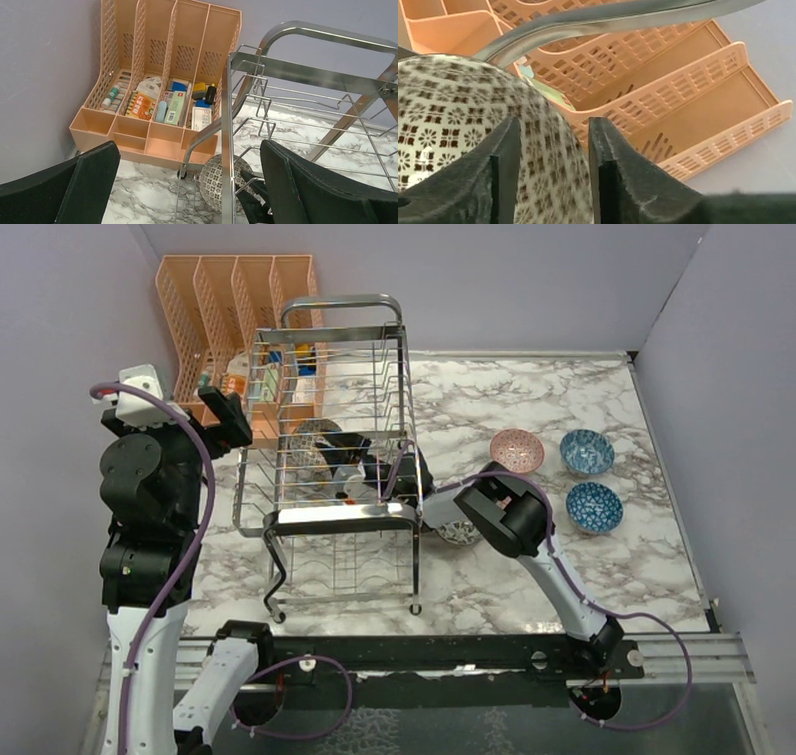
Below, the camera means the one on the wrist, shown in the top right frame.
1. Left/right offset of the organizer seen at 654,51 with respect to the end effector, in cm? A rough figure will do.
12 cm to the right, more or less.
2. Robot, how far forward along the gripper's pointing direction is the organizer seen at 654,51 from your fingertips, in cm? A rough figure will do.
Something like 29 cm.
